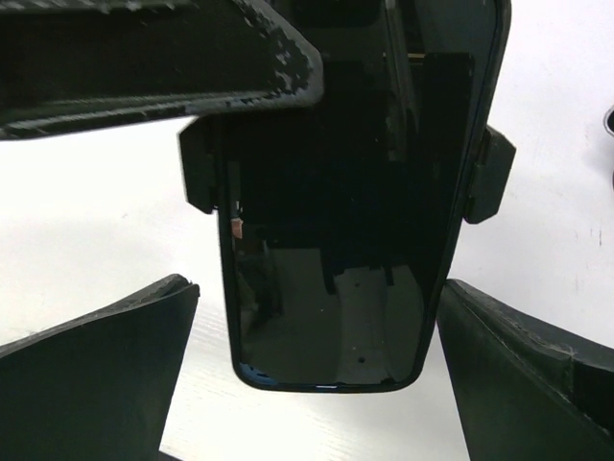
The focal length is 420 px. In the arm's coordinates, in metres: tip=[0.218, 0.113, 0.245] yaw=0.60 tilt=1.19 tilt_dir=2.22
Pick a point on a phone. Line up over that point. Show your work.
Phone: pixel (348, 241)
Spot straight below the gripper: (313, 279)
Gap right in the picture ≈ 0.015 m
Gap up in the picture ≈ 0.008 m
Picture right, in the arm's axes = (cos(yaw), sin(yaw)) = (cos(0.60), sin(0.60)) = (0.825, 0.565)
Picture up, in the arm's axes = (-sin(yaw), cos(yaw)) = (-0.565, 0.825)
Move = gap right · picture right + gap up · picture up = 0.015 · (0.825, 0.565) + 0.008 · (-0.565, 0.825) = (0.008, 0.015) m
Target = tip + move = (0.218, 0.113) + (0.008, 0.015) = (0.226, 0.128) m
Length of the move = √(0.008² + 0.015²) = 0.017 m
Already lined up (within 0.02 m)? 0.017 < 0.02, so yes
